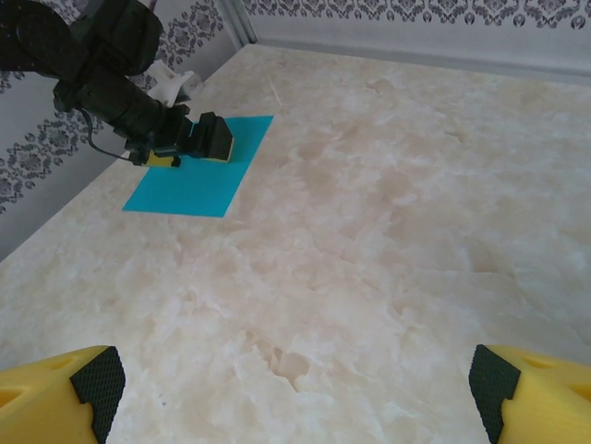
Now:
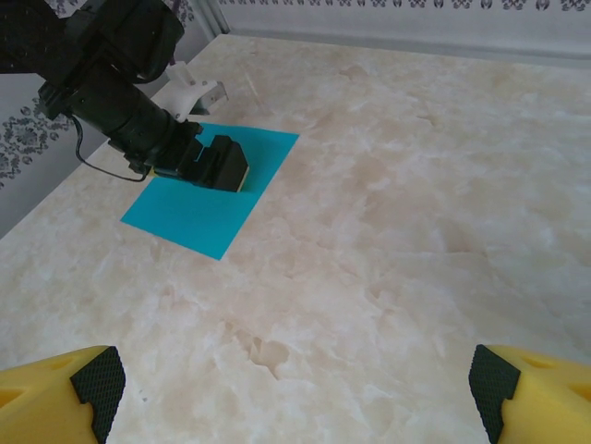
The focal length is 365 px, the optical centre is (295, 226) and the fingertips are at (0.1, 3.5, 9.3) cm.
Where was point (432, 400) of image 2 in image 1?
[455, 422]
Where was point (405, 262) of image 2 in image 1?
[430, 279]
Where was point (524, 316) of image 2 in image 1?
[554, 342]
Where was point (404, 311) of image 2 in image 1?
[428, 329]
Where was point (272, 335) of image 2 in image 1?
[293, 346]
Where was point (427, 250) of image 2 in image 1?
[452, 268]
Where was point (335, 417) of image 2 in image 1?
[355, 434]
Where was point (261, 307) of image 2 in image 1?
[283, 318]
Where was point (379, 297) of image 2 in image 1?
[402, 314]
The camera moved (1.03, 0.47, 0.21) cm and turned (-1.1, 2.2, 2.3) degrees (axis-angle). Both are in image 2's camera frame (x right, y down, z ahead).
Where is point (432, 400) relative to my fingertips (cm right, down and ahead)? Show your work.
In image 1: (455, 422)
Lens distortion: small, but the shift is too small to rely on once the turn is undone
Depth by eye ≈ 26.3 cm
Right of the camera ≈ 10.0 cm
Down from the camera ≈ 12.7 cm
Offset = (right, down, depth) - fingertips = (10.0, 12.7, 26.3) - (0.1, 3.5, 9.3) = (9.9, 9.2, 17.0) cm
Between the fingers? no
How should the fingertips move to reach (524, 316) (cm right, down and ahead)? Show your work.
In image 1: (554, 342)
Lens distortion: small
With the camera's turn undone = (554, 342) rotated by (1.1, -2.2, -2.3) degrees = (536, 322)
Parallax in x = 536 - 524 = 12 px
Pixels from centre = 536 - 295 = 241 px
Depth = (focal length * move right - pixels from centre * move ahead) / parallax = (365 * 1.03 - 241 * 0.21) / 12 = (375.95 - 50.61) / 12 = 325.34 / 12 = 27.1 cm
Right of the camera ≈ 17.3 cm
Down from the camera ≈ 6.8 cm
Offset = (right, down, depth) - fingertips = (17.3, 6.8, 27.1) - (0.1, 3.5, 9.3) = (17.2, 3.3, 17.8) cm
Between the fingers? no
